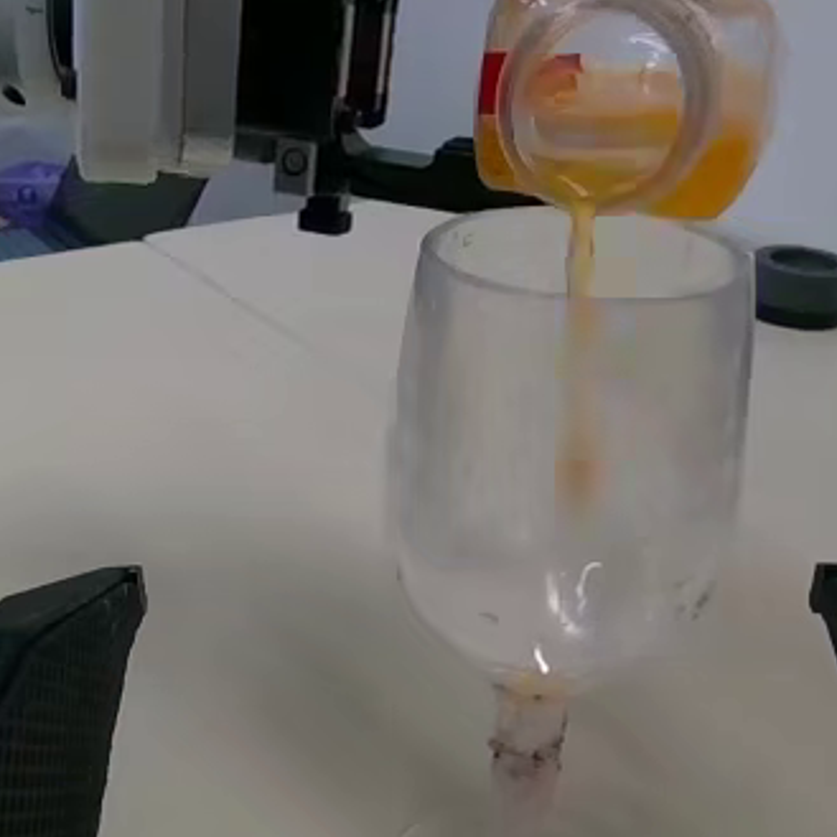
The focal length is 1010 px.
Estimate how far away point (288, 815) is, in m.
0.29
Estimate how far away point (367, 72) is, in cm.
23.5
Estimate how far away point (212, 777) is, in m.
0.30
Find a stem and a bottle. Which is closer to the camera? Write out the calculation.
Stem: at (530, 728), depth ~ 22.9 cm
Bottle: at (627, 92), depth ~ 18.0 cm
Comparison: 18.0 < 22.9
Closer: bottle
